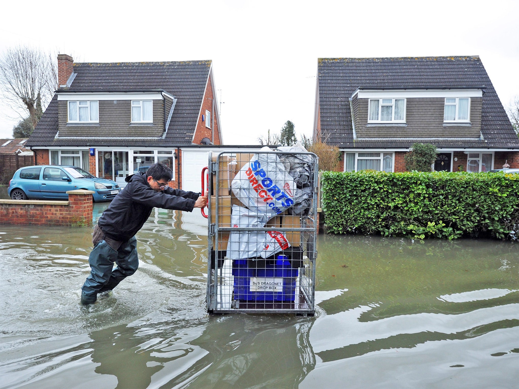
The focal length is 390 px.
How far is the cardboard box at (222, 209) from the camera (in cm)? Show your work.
Opposite edges: (220, 196), (220, 227)
Real size: about 30.6 cm
Size in the image = 227 - 196 = 31 px
Distance = focal length * real size / size in the image = 390 * 30.6 / 31 = 385.0 cm
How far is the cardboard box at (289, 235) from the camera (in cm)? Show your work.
Opposite edges: (292, 215), (292, 246)
Real size: about 30.8 cm
Size in the image = 246 - 215 = 31 px
Distance = focal length * real size / size in the image = 390 * 30.8 / 31 = 387.5 cm
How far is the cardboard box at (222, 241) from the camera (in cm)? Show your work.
Opposite edges: (220, 232), (220, 250)
Real size: about 18.3 cm
Size in the image = 250 - 232 = 18 px
Distance = focal length * real size / size in the image = 390 * 18.3 / 18 = 396.5 cm
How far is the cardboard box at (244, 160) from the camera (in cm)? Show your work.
Opposite edges: (235, 155), (253, 155)
Real size: about 17.8 cm
Size in the image = 253 - 235 = 18 px
Distance = focal length * real size / size in the image = 390 * 17.8 / 18 = 385.7 cm
